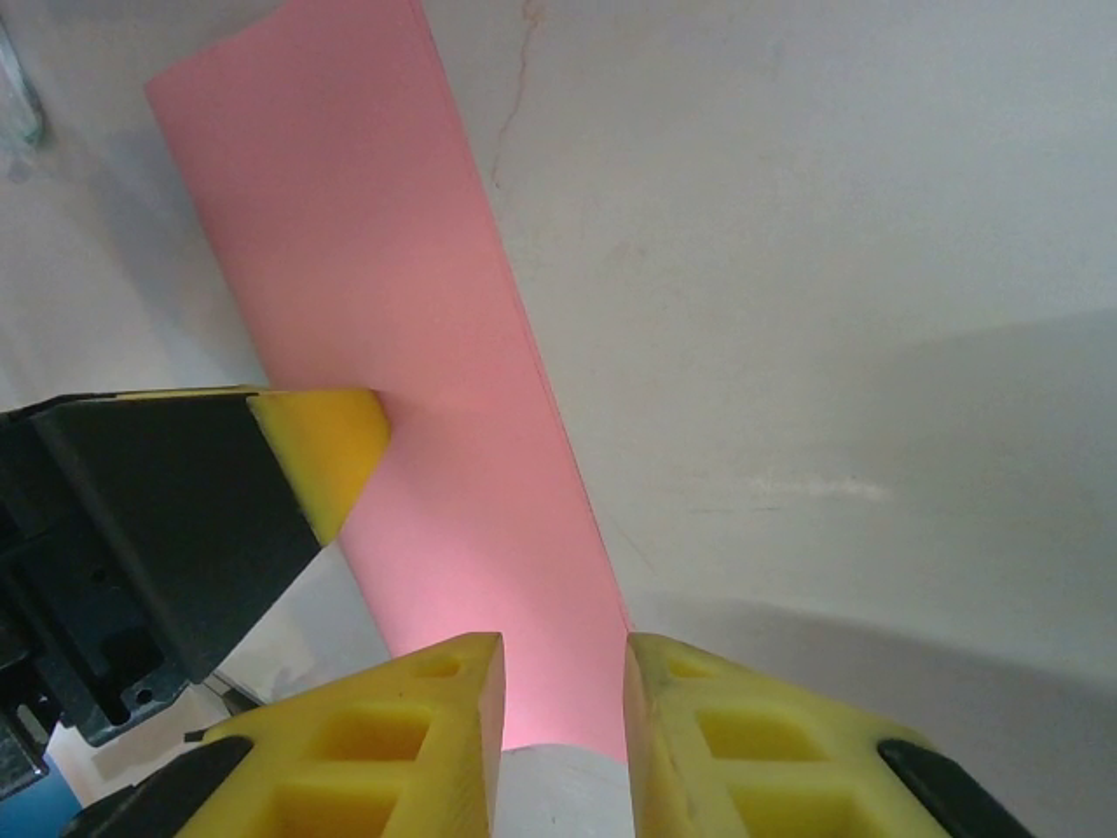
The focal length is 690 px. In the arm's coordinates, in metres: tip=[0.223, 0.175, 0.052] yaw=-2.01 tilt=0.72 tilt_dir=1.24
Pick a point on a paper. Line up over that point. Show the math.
Paper: at (316, 135)
Spot straight below the gripper: (722, 518)
Gap right in the image ≈ -0.112 m
Gap up in the image ≈ 0.052 m
Image right, in the arm's axes = (cos(yaw), sin(yaw)) = (cos(-2.01), sin(-2.01)) = (-0.425, -0.905)
Image up, in the arm's axes = (-sin(yaw), cos(yaw)) = (0.905, -0.425)
Move = gap right * image right + gap up * image up = -0.112 * (-0.425, -0.905) + 0.052 * (0.905, -0.425) = (0.095, 0.079) m
Goal = tip + move = (0.223, 0.175) + (0.095, 0.079) = (0.318, 0.254) m
Distance to move = sqrt(0.095^2 + 0.079^2) = 0.124 m
Lined up before moving (within 0.02 m)? 0.124 >= 0.02, so no
